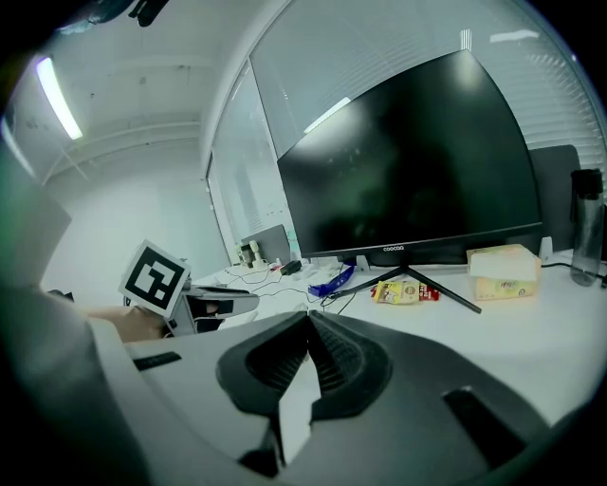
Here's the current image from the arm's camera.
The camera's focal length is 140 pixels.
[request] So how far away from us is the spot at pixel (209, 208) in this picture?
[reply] 221.6 cm
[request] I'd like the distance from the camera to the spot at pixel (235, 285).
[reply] 74.9 cm
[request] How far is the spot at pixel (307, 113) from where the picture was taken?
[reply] 48.9 cm
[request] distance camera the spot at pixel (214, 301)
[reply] 16.1 cm
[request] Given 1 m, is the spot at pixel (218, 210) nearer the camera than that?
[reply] no
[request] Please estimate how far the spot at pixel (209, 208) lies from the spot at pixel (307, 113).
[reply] 243.5 cm
